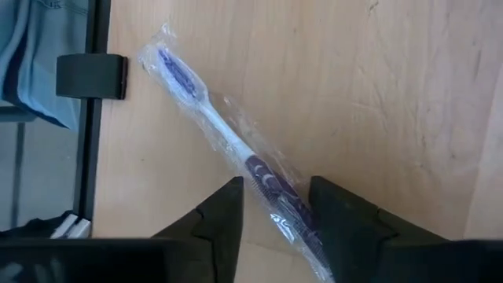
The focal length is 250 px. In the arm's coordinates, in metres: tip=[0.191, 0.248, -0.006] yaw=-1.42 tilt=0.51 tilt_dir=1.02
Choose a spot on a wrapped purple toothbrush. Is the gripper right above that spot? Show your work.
Wrapped purple toothbrush: at (224, 134)
Spot straight below the gripper: (277, 186)
Offset right in the image ~ -0.018 m
Offset up in the image ~ 0.023 m
Image right, in the arm's axes = (cos(yaw), sin(yaw)) = (cos(-1.42), sin(-1.42)) = (0.150, -0.989)
Image up, in the arm's axes = (-sin(yaw), cos(yaw)) = (0.989, 0.150)
Move = offset right * image right + offset up * image up = -0.018 * (0.150, -0.989) + 0.023 * (0.989, 0.150) = (0.020, 0.021) m
Goal = tip + move = (0.191, 0.248) + (0.020, 0.021) = (0.211, 0.269) m
Length of the move = sqrt(0.020**2 + 0.021**2) = 0.029 m
Lined up (within 0.02 m)? 0.029 >= 0.02, so no
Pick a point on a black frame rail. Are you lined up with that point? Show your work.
Black frame rail: at (89, 149)
Spot straight below the gripper: (277, 186)
Offset right in the image ~ -0.099 m
Offset up in the image ~ 0.015 m
Image right, in the arm's axes = (cos(yaw), sin(yaw)) = (cos(-1.42), sin(-1.42)) = (0.150, -0.989)
Image up, in the arm's axes = (-sin(yaw), cos(yaw)) = (0.989, 0.150)
Move = offset right * image right + offset up * image up = -0.099 * (0.150, -0.989) + 0.015 * (0.989, 0.150) = (0.000, 0.100) m
Goal = tip + move = (0.191, 0.248) + (0.000, 0.100) = (0.191, 0.348) m
Length of the move = sqrt(0.000**2 + 0.100**2) = 0.100 m
Lined up (within 0.02 m)? 0.100 >= 0.02, so no
